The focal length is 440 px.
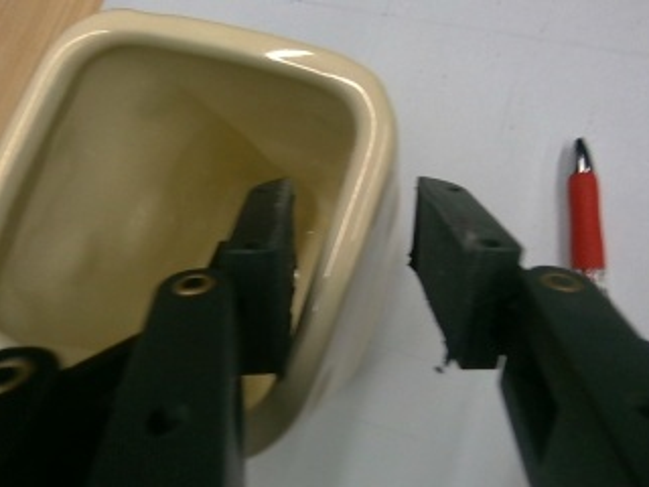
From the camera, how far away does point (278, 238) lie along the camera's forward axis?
83 mm

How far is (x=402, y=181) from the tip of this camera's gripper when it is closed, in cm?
9.1

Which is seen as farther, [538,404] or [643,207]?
[643,207]

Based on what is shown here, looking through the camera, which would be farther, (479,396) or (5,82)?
(5,82)

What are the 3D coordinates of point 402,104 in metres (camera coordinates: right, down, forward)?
(0.036, -0.063, 0.199)

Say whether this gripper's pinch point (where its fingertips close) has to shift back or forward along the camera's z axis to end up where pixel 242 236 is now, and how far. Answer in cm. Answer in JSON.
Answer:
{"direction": "back", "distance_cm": 2.4}

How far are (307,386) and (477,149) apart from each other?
5.60 inches

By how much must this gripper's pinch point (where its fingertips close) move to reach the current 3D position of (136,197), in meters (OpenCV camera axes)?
(-0.062, -0.009, 0.023)

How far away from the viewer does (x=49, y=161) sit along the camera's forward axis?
0.102m

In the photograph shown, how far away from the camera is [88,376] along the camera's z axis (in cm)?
6.8

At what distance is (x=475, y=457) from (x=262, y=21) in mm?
219

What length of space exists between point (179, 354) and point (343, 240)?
40 mm

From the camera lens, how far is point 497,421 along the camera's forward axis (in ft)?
0.543

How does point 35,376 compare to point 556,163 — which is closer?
point 35,376

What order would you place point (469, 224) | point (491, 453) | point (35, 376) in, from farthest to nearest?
point (491, 453)
point (469, 224)
point (35, 376)

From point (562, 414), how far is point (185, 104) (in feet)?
0.382

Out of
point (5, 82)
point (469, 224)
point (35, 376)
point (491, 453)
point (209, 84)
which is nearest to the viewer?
point (35, 376)

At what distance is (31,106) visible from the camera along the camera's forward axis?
0.344ft

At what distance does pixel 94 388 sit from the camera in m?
0.067

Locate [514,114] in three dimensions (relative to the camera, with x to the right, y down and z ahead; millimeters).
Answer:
(83, -56, 191)

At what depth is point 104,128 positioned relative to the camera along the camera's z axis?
0.375 ft

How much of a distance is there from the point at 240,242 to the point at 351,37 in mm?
165

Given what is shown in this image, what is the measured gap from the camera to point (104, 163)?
0.387ft

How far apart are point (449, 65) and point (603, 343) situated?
170mm

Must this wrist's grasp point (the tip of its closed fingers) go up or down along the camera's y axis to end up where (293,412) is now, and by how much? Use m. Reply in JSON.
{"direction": "down", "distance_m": 0.038}

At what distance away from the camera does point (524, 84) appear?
0.193m

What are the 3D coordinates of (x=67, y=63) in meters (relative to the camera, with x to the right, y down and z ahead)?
(-0.064, -0.045, 0.111)
